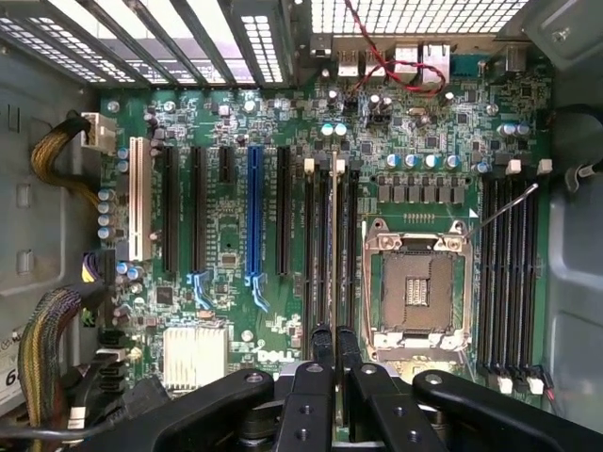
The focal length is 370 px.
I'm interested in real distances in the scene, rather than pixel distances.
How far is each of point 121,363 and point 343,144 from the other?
0.746 ft

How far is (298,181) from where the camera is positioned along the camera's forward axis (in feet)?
0.866

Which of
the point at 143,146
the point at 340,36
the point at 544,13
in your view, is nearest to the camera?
the point at 544,13

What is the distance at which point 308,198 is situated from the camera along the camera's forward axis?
26.2 cm

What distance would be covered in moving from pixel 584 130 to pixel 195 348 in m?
0.290

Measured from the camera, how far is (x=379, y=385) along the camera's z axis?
9.9 cm

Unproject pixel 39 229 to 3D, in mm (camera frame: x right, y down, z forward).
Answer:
(-159, 0, 223)

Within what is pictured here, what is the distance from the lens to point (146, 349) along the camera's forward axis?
0.273m

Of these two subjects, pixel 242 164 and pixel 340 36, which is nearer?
pixel 340 36

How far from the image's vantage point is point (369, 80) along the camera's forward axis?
0.255 meters

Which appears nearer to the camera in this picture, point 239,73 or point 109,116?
point 239,73

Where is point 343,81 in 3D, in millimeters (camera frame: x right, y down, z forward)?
(30, -104, 257)

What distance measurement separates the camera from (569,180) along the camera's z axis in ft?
0.785

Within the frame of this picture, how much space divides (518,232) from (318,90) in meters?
0.171

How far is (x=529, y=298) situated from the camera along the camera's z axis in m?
0.254

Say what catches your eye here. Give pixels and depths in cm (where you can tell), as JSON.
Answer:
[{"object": "socket", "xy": [415, 283], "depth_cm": 26.2}, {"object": "ram", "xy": [332, 245]}]

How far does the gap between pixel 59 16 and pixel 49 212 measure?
0.383 feet

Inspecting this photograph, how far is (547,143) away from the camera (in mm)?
257
